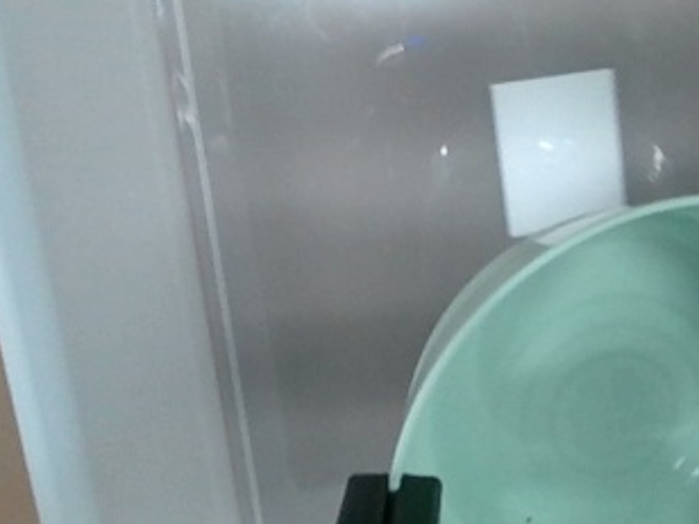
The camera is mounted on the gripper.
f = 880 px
> Ranking the spot at 595,309 and the spot at 400,243 by distance from the camera, which comes out farther?
(a) the spot at 400,243
(b) the spot at 595,309
(a)
> What's the distance from my viewpoint to the spot at 85,243?
(a) 0.269 m
(b) 0.410 m
(a)
> Work out how far the spot at 80,23 is from the camera's viewpoint.
(a) 0.252 m
(b) 0.177 m
(a)
> What's farther from the viewpoint: the spot at 291,243 or the spot at 652,248?
(a) the spot at 291,243
(b) the spot at 652,248
(a)
> How far does the spot at 73,282 lie from the point of view of this shot?
(a) 0.272 m
(b) 0.139 m
(a)
> Any idea how far the spot at 291,243 is from the spot at 652,248?
(a) 0.109 m
(b) 0.164 m
(c) 0.072 m
(d) 0.246 m
(a)
